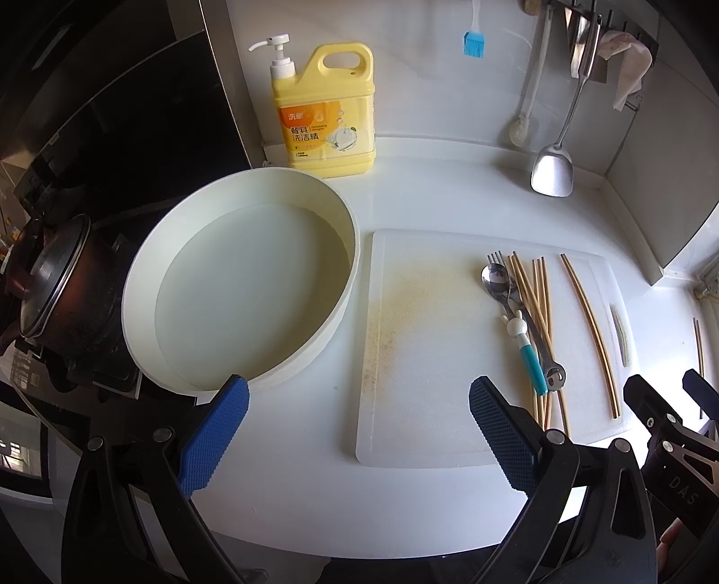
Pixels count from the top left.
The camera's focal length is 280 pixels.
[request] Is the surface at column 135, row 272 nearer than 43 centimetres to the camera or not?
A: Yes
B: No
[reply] A
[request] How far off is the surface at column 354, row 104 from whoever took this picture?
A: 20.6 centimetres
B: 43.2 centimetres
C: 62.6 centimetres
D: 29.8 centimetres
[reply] D
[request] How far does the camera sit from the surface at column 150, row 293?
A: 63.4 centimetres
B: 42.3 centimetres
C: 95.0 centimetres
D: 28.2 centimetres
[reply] D
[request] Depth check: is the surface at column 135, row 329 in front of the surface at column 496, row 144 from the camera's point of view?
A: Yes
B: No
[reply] A
